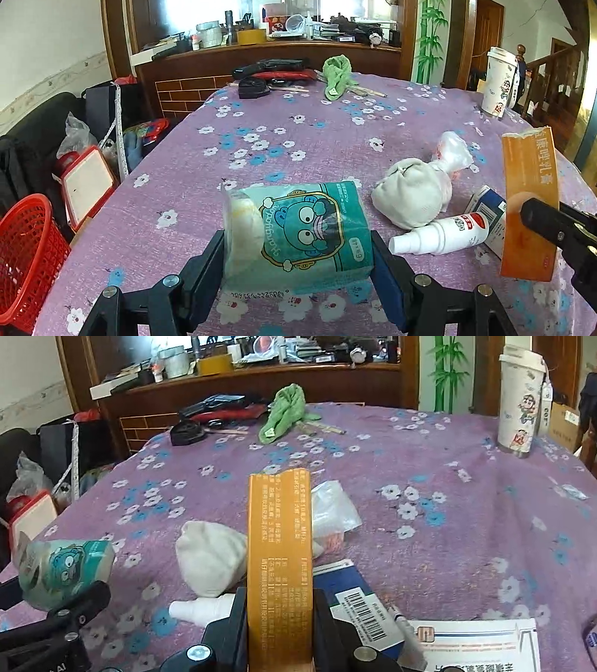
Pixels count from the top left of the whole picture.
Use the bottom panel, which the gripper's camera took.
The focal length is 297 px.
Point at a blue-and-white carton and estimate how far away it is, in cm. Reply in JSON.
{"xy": [360, 612], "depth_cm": 16.3}
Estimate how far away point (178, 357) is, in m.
0.894
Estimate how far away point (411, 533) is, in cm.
26.8
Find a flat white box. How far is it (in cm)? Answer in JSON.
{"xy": [475, 645], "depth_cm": 14.4}
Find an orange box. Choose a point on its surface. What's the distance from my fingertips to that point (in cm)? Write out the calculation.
Where the fingertips would meet: pixel (279, 601), depth ≈ 12.9 cm
Orange box: pixel (280, 597), depth ≈ 9.9 cm
Forward = object depth - fingertip depth = 9.9 - 12.9 = -3.0 cm
Right of the fingertips ≈ 0.0 cm
Down from the fingertips ≈ -1.0 cm
Total distance = sqrt(forward^2 + right^2 + down^2) = sqrt((-3.0)^2 + 0.0^2 + (-1.0)^2) = 3.2 cm
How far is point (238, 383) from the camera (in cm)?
78.9
